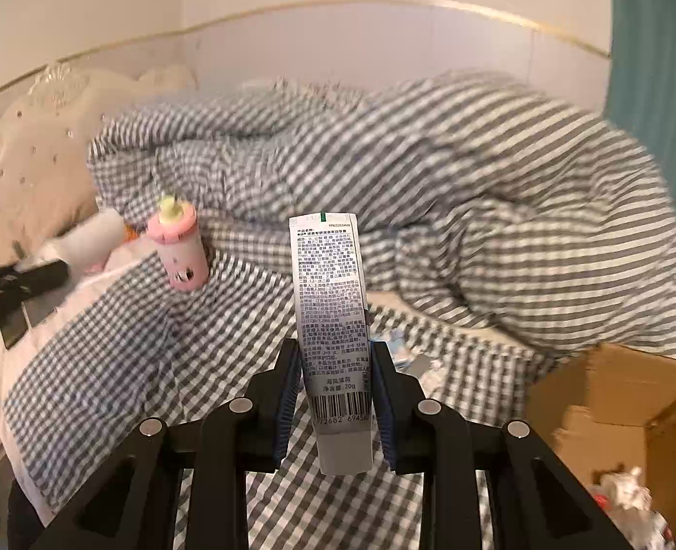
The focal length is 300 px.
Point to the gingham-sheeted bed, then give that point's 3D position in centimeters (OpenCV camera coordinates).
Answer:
[149,334], at (-28.8, 9.2, 39.3)

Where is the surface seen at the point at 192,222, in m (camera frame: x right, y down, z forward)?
(-0.222, -0.080, 0.419)

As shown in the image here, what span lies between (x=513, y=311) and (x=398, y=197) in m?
0.207

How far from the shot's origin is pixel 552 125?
26.6 cm

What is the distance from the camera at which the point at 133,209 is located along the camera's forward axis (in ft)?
1.786

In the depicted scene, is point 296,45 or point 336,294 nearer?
point 336,294

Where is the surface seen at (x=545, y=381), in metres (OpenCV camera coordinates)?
(0.228, 0.118, 0.261)

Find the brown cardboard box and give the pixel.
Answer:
(629, 408)

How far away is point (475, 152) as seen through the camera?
0.292 metres

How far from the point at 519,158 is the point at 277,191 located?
0.325 meters

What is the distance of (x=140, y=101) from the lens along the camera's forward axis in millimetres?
1059

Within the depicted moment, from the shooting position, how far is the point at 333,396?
0.354ft

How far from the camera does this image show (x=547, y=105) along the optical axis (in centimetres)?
26.7

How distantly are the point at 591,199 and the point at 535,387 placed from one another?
0.864ft

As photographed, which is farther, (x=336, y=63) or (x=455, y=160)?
(x=336, y=63)

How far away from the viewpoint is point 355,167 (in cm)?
35.1

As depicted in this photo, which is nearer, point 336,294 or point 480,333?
point 336,294

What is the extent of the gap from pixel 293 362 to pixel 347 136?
0.299m

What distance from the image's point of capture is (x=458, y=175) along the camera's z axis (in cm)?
31.4
